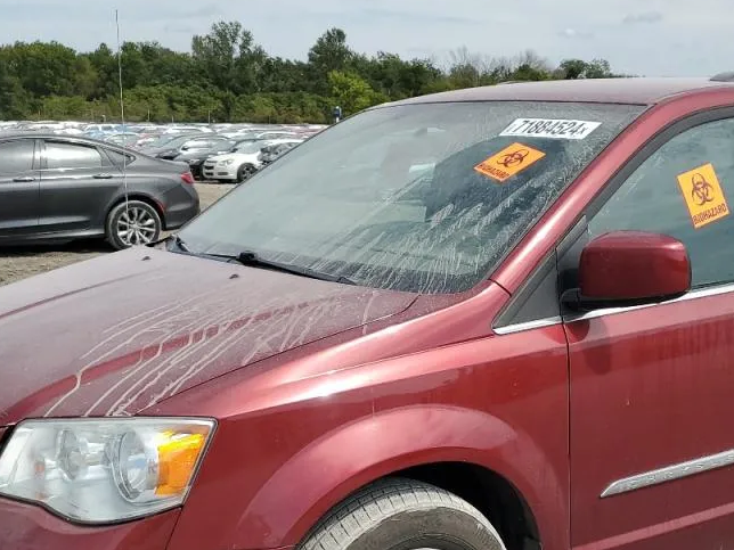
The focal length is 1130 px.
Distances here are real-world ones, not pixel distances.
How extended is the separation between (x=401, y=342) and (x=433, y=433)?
0.23 metres

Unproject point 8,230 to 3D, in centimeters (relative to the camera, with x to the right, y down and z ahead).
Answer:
(-404, -49, 1316)

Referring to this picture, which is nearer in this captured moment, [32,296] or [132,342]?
[132,342]

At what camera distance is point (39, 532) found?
2459mm

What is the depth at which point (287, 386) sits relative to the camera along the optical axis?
2.59 metres

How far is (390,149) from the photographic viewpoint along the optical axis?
3.85 m

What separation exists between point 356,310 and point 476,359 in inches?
13.2

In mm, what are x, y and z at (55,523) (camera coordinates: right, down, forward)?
(-668, 535, 2467)

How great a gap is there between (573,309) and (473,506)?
0.59 m

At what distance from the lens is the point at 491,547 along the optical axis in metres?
2.85

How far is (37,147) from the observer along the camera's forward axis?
1340 centimetres

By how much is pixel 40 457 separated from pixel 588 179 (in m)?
1.62

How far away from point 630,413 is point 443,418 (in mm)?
643

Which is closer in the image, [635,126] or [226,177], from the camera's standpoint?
[635,126]

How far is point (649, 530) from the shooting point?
10.5 ft

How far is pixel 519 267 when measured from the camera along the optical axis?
2.98 metres

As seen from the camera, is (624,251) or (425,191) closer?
(624,251)

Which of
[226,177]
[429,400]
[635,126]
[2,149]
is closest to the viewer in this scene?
[429,400]

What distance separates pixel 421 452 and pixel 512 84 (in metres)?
1.92

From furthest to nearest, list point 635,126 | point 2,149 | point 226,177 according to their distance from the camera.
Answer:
point 226,177, point 2,149, point 635,126

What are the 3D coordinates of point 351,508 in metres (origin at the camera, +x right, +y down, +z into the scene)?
(-0.04, 0.55, 2.66)

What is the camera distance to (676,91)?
3.52 m

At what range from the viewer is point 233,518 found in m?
2.51
